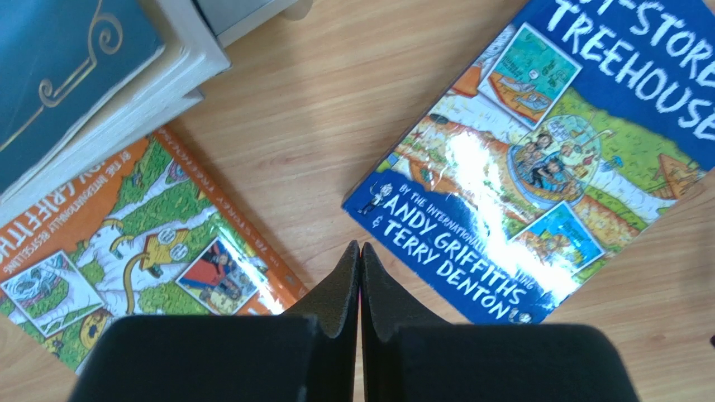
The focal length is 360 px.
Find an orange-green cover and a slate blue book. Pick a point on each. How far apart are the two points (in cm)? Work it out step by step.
Orange-green cover: pixel (135, 243), depth ≈ 20.2 cm
Slate blue book: pixel (557, 149), depth ≈ 19.2 cm
Difference across the image ≈ 23.7 cm
Depth difference = 20.2 - 19.2 = 1.0 cm
Distance = √(difference across the image² + depth difference²) = √(23.7² + 1.0²) = 23.7 cm
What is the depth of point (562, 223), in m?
0.199
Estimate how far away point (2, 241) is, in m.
0.194
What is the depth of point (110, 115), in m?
0.098
